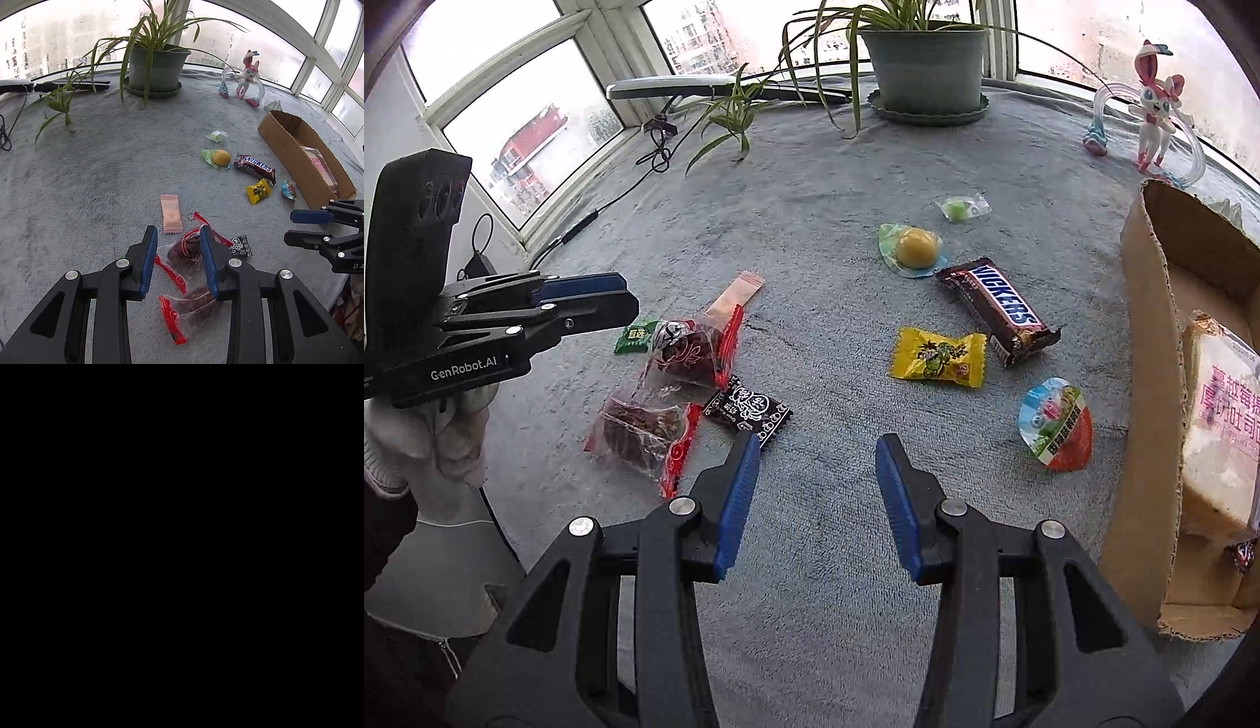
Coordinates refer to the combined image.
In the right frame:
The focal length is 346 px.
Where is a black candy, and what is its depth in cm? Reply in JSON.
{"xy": [751, 411], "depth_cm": 17.6}
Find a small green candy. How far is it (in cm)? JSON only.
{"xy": [963, 208], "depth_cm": 21.5}
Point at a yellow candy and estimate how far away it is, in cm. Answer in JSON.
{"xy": [937, 359], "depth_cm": 16.5}
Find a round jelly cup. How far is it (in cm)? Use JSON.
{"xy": [1058, 428], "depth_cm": 12.2}
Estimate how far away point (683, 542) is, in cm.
6.6
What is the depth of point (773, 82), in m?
0.490
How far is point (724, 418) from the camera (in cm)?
18.0
